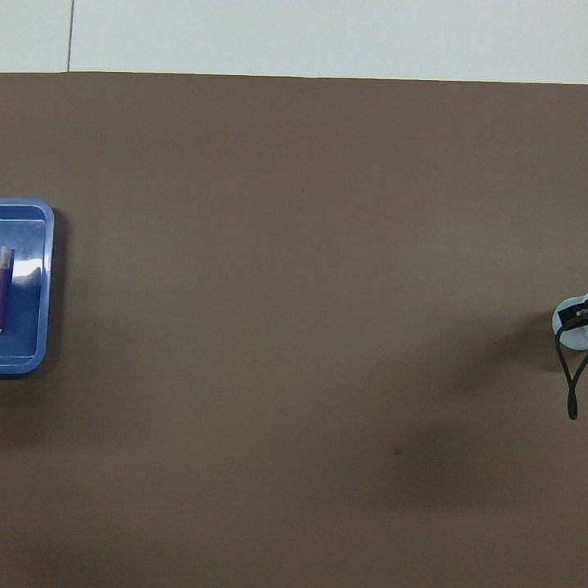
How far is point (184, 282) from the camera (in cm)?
88.6
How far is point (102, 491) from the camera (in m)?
0.834
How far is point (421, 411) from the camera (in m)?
0.859
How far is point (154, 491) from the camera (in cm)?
83.1
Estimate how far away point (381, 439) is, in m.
0.853
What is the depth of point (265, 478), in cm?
84.3
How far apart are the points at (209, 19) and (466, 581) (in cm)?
98.1
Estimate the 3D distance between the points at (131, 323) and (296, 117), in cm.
43.1
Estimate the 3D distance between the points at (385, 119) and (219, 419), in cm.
55.5
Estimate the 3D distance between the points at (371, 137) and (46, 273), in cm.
55.7
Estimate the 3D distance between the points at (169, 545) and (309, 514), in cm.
21.0
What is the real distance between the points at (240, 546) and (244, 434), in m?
0.161
